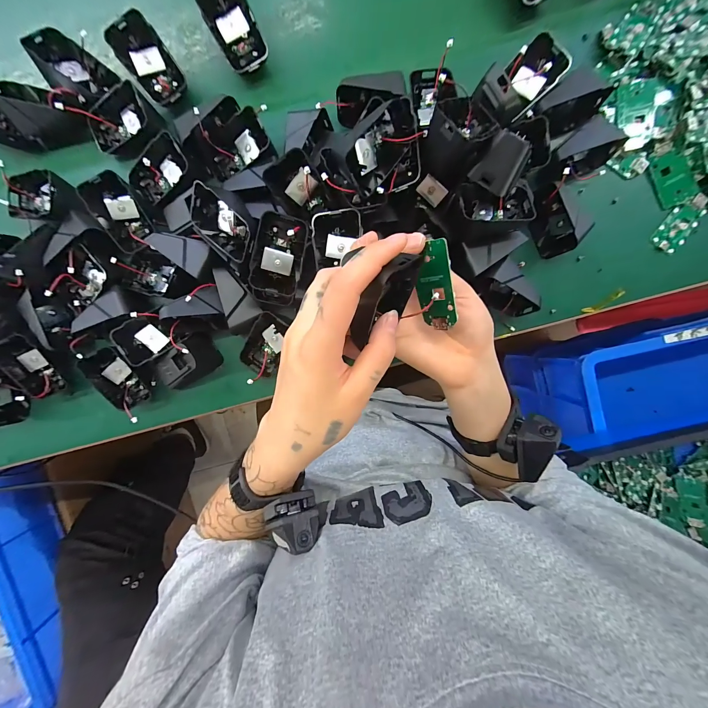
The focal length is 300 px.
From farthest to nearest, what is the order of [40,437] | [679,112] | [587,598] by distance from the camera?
[40,437]
[679,112]
[587,598]

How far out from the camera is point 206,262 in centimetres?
30.1

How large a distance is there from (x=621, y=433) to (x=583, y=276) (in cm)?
45.6

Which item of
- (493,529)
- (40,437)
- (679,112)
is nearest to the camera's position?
(493,529)

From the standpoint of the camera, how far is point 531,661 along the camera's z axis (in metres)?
0.15

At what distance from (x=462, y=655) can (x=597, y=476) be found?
40.4 centimetres

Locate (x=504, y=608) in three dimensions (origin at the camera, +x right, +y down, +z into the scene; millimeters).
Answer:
(86, 145, 171)

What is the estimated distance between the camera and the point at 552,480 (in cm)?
30.0

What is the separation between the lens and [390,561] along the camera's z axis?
21.4cm

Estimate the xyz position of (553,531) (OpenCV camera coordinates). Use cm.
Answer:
(15.4, 13.8, 23.3)

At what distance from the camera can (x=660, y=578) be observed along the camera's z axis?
179mm

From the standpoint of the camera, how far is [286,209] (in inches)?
11.04

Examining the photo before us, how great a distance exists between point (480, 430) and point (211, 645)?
25.6cm

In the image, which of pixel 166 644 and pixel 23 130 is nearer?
pixel 166 644

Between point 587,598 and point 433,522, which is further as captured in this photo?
point 433,522

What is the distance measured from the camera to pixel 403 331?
0.24 m

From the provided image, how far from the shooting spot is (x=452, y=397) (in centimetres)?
26.2

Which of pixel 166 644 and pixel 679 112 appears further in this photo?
pixel 679 112

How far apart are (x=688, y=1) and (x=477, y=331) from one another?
1.406 ft

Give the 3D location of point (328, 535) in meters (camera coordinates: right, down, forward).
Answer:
(-0.020, 0.141, 0.234)

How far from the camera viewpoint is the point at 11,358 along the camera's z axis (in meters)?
0.32

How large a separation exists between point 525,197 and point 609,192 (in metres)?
0.12

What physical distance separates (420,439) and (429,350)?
0.608ft
